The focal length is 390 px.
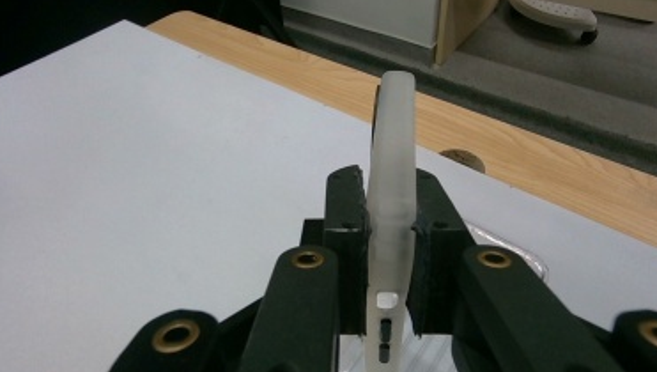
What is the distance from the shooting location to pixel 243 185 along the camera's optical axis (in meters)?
0.342

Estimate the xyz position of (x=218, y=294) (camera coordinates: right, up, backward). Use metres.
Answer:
(-0.076, -0.076, -0.275)

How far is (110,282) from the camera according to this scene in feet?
0.958

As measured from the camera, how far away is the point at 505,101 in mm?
1311

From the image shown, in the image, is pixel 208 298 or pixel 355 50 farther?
pixel 355 50

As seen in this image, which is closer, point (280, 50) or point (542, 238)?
point (542, 238)

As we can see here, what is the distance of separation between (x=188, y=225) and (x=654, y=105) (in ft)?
4.958

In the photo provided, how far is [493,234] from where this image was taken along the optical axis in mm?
280

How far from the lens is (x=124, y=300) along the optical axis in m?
0.281

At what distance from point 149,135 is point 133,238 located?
131 millimetres

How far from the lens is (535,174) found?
33.8 centimetres

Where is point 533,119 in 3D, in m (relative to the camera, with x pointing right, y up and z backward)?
(0.685, 0.222, -1.241)

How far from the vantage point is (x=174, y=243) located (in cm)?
30.9

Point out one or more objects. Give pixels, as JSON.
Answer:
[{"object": "plate", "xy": [392, 140]}]

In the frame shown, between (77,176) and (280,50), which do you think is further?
(280,50)

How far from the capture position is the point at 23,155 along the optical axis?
402 millimetres

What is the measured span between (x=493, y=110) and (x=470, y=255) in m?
1.364

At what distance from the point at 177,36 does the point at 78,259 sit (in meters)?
0.400
